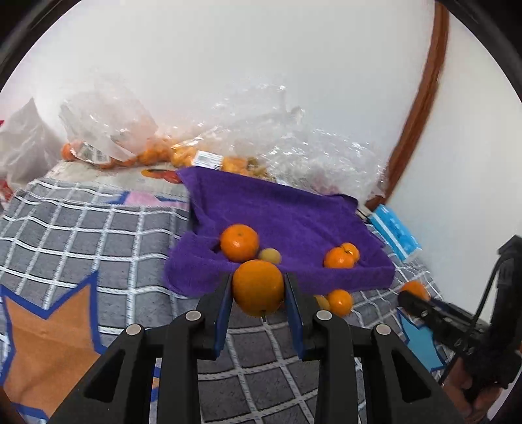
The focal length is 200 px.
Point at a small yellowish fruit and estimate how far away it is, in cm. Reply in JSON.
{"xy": [270, 255], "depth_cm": 21.8}
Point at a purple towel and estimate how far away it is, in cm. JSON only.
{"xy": [298, 222], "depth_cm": 34.1}
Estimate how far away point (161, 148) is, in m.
0.345
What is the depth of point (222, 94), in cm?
36.5
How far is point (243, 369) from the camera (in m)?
0.125
